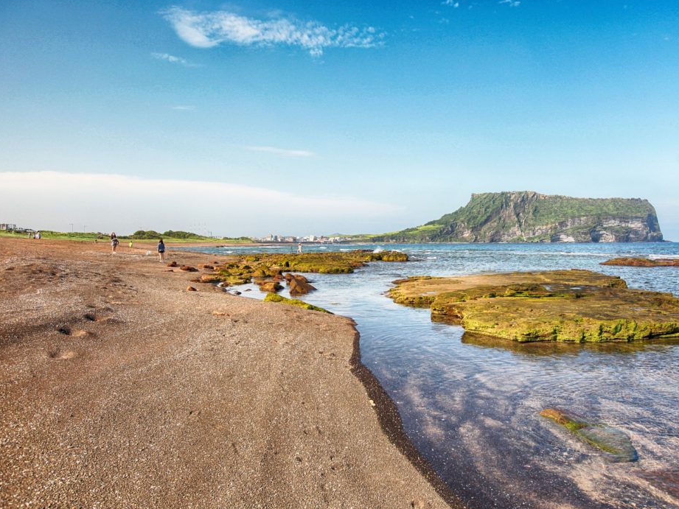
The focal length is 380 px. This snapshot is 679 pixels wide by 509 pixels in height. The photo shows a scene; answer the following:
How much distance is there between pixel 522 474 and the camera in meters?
5.65

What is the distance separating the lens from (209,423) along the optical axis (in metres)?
6.41

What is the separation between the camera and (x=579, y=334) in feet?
44.9

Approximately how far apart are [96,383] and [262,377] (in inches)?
122

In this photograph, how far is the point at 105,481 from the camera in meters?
4.78

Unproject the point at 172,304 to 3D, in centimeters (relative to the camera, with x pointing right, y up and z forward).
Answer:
(-652, -204, 1554)

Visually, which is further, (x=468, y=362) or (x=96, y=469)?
(x=468, y=362)

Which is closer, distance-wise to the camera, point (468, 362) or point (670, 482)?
point (670, 482)

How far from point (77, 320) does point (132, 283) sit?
10456mm

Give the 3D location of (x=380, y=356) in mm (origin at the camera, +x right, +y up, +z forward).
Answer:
(1349, -3293, 12044)

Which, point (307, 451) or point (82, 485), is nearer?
point (82, 485)

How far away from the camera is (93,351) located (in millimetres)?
9055

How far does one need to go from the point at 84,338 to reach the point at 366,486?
8.14 m

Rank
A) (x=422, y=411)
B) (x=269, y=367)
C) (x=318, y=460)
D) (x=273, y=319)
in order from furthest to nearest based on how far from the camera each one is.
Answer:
(x=273, y=319)
(x=269, y=367)
(x=422, y=411)
(x=318, y=460)

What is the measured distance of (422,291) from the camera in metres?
25.3

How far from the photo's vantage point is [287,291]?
28.5 meters

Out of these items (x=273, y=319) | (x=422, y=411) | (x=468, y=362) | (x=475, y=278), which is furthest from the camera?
(x=475, y=278)

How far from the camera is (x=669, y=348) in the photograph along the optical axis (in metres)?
12.6

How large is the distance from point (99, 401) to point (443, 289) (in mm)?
21698

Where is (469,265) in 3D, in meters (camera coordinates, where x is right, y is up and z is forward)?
(19.98, -1.87, 56.60)

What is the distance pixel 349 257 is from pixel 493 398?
2362 inches

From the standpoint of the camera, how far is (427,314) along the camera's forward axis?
19211 millimetres

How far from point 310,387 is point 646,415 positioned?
717cm
